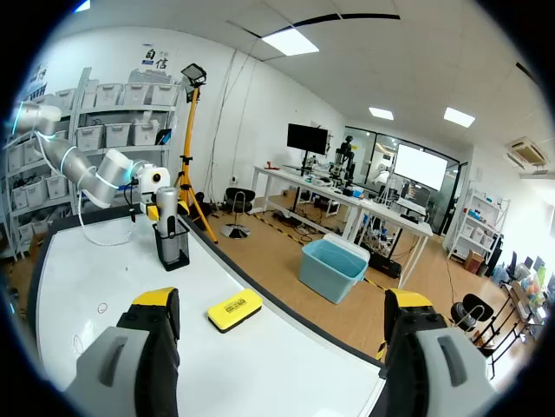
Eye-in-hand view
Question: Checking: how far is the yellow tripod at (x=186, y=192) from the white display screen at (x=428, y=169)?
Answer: roughly 2619 millimetres

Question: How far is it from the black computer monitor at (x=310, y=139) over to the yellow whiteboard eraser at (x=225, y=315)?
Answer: roughly 2441 millimetres

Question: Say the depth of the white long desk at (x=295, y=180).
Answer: roughly 2167 millimetres

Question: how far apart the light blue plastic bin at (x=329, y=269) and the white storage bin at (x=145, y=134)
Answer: roughly 2099 millimetres

